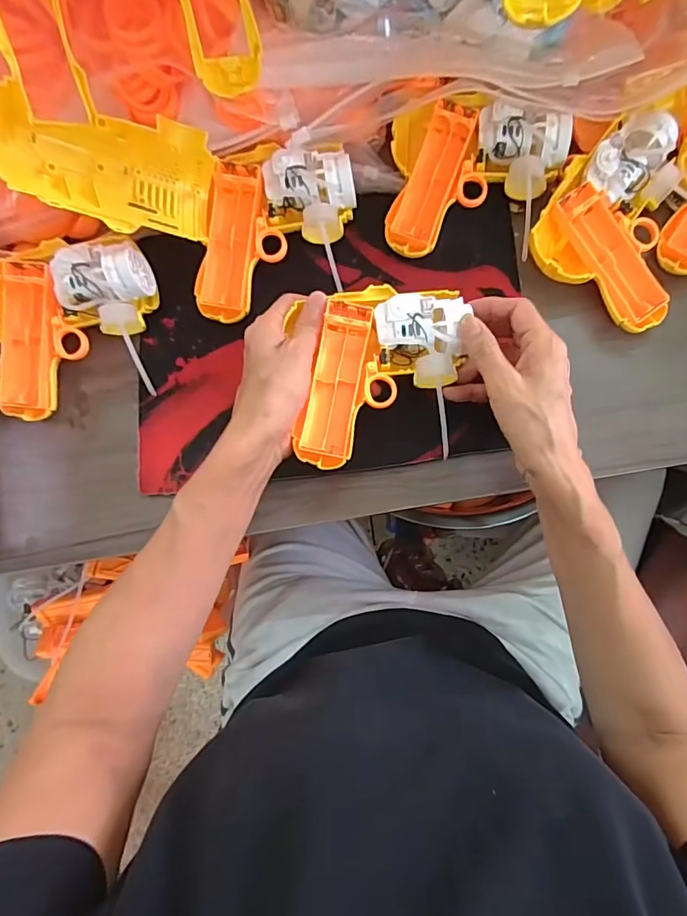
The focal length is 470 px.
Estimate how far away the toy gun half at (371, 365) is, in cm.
34.0
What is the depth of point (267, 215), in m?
0.351
